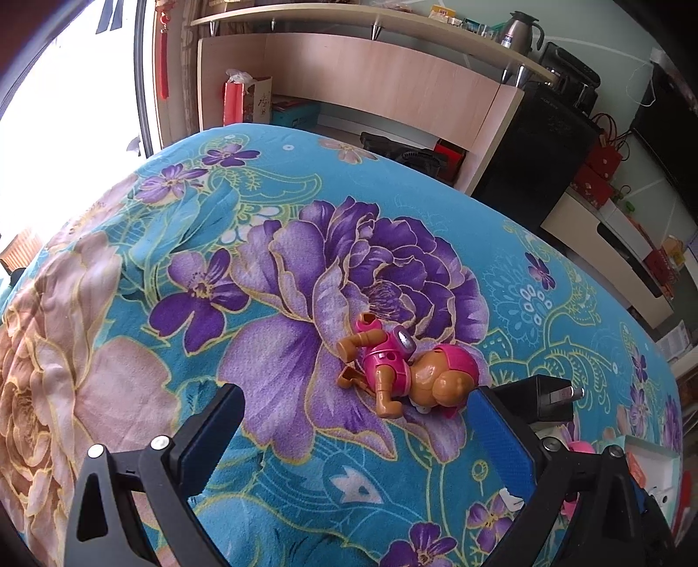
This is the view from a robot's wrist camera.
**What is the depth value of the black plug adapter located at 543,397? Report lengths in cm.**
10.9 cm

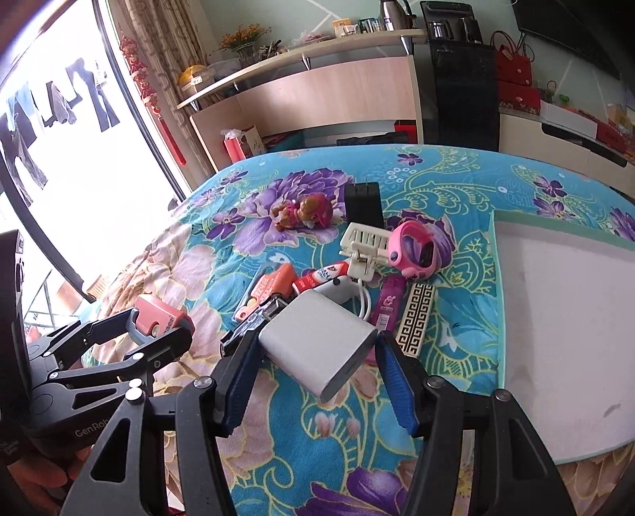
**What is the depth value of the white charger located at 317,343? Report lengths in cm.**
10.4 cm

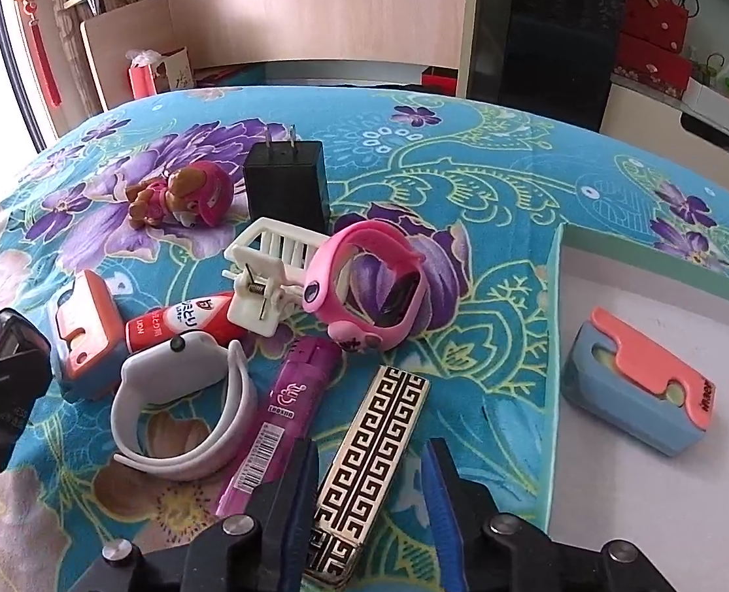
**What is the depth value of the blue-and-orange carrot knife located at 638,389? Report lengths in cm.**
12.6 cm

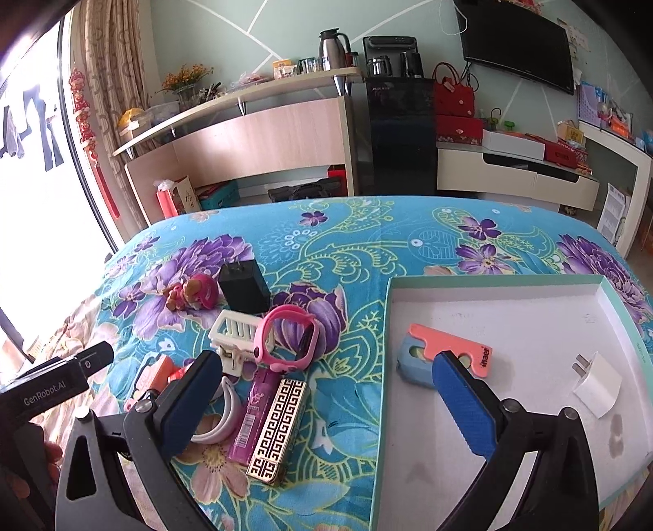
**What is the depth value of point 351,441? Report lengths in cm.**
14.3 cm

